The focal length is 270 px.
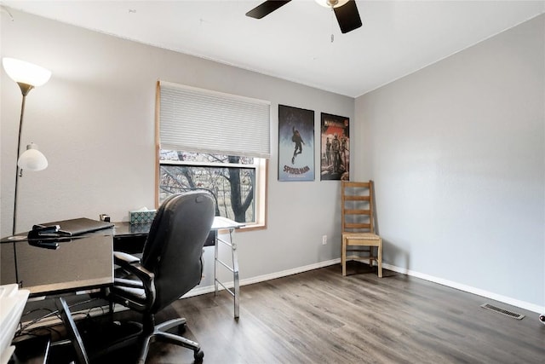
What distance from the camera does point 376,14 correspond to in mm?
2277

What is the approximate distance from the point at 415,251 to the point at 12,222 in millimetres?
3984

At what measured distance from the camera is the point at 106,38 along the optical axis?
239 centimetres

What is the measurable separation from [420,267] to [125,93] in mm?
3721

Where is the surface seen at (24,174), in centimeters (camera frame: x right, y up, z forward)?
(-189, 6, 208)

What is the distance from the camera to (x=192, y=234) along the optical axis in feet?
5.46

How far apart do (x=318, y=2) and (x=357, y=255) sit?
3281mm

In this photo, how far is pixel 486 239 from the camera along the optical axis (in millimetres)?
2787

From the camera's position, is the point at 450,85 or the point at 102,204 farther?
the point at 450,85

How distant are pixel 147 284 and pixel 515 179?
3.24m

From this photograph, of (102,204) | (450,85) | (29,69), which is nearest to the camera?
(29,69)

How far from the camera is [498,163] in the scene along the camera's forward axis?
2.71m

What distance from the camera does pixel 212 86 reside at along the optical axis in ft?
9.50

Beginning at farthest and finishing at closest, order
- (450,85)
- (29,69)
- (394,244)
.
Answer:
1. (394,244)
2. (450,85)
3. (29,69)

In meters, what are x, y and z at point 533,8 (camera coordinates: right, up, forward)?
(2.22, 1.48, 2.33)

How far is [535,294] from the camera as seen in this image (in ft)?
8.11

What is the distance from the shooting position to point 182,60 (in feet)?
8.95

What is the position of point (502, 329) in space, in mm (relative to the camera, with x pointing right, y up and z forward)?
(1829, -1170, 2178)

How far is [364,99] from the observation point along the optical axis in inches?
159

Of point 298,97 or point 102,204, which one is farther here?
point 298,97

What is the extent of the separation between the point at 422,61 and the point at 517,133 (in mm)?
1241

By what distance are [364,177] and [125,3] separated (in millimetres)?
3405

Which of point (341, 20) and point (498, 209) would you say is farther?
point (498, 209)
